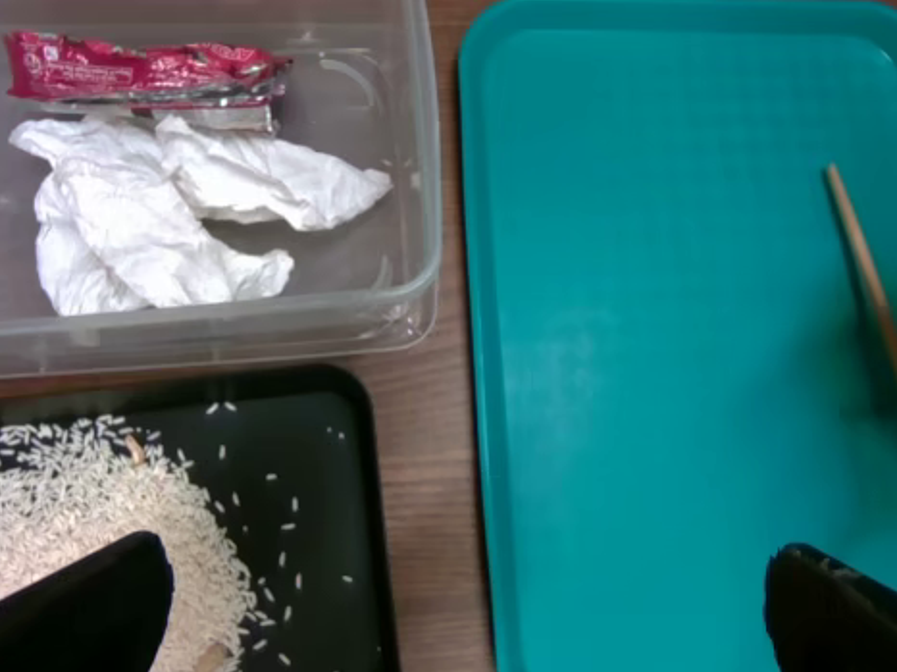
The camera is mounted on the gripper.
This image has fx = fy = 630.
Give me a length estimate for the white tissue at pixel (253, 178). 98 mm
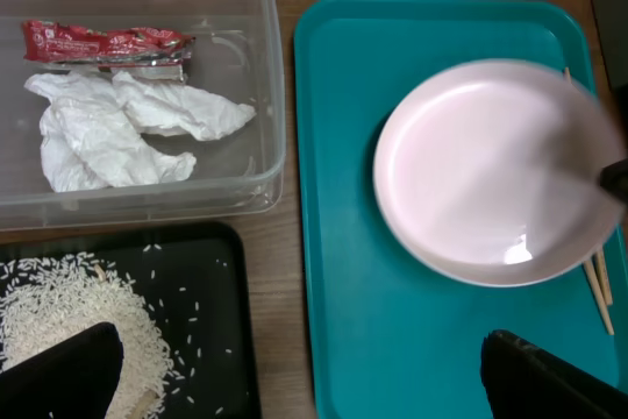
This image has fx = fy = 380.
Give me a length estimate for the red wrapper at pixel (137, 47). 124 mm
